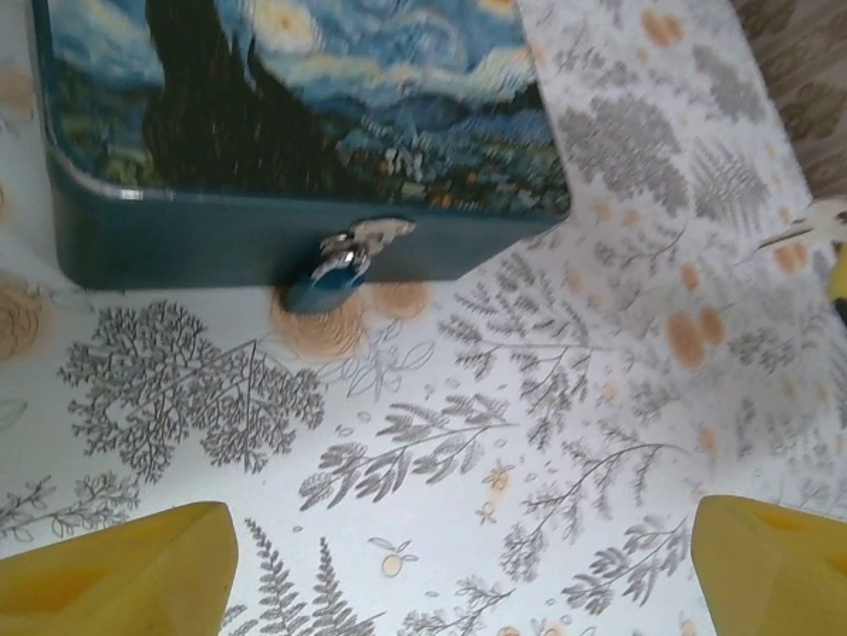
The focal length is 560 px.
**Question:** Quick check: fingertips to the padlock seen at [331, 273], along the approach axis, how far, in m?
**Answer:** around 0.118 m

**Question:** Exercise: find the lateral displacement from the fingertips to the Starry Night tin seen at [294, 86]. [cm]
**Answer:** left 4.9 cm

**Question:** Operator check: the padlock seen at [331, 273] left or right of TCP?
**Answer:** left

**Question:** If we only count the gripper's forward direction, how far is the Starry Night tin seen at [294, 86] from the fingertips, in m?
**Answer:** around 0.106 m

